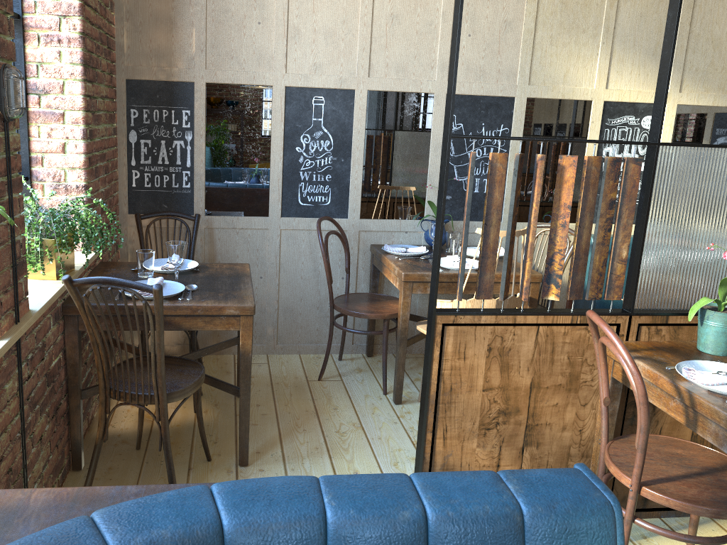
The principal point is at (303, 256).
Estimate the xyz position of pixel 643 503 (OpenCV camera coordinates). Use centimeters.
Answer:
(131, 95, 241)

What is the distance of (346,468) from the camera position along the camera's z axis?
2692 mm

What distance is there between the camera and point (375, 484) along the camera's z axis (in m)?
1.11

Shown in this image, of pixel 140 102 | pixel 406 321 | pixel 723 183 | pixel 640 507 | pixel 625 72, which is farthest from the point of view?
pixel 625 72

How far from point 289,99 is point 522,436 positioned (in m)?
2.26

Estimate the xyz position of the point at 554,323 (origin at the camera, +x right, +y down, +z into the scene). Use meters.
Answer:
(0.88, 0.24, 2.19)

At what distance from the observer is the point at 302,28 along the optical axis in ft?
11.7

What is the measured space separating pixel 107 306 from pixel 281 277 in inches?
71.0

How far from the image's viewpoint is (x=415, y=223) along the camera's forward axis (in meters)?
3.89

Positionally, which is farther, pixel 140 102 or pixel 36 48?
pixel 140 102

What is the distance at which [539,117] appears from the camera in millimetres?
3844

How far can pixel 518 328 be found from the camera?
2.19 meters

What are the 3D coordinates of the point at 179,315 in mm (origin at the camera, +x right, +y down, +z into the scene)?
(-494, 234, 2479)

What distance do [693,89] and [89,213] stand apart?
3.70 metres

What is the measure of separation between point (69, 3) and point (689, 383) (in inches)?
108

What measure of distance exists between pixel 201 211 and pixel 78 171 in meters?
0.99

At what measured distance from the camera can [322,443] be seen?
289 centimetres

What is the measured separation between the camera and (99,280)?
6.84 feet

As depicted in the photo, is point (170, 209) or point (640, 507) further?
point (170, 209)

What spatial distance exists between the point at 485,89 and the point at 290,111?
1185 mm

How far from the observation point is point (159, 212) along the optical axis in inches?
140

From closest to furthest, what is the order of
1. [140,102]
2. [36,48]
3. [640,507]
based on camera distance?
[640,507], [36,48], [140,102]

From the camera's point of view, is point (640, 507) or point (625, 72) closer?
point (640, 507)
